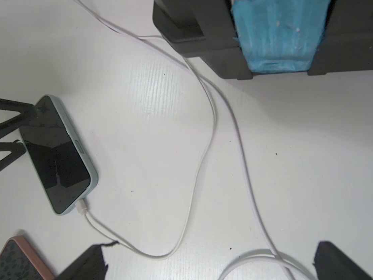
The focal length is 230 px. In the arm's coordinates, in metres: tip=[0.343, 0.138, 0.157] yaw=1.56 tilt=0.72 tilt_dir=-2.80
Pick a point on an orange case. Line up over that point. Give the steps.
Orange case: at (18, 276)
Going straight down, the gripper lands at: (250, 213)
Offset right in the picture ≈ -0.301 m
Offset up in the picture ≈ -0.084 m
Picture right, in the arm's axes = (cos(yaw), sin(yaw)) = (cos(1.56), sin(1.56)) = (0.011, 1.000)
Picture up, in the arm's axes = (-sin(yaw), cos(yaw)) = (-1.000, 0.011)
Move = offset right × picture right + offset up × picture up = -0.301 × (0.011, 1.000) + (-0.084) × (-1.000, 0.011) = (0.081, -0.302) m
Goal = tip + move = (0.343, 0.138) + (0.081, -0.302) = (0.424, -0.164) m
Length of the move = √(0.081² + (-0.302)²) = 0.313 m
Lined up to begin with (within 0.02 m)? 0.313 ≥ 0.02, so no
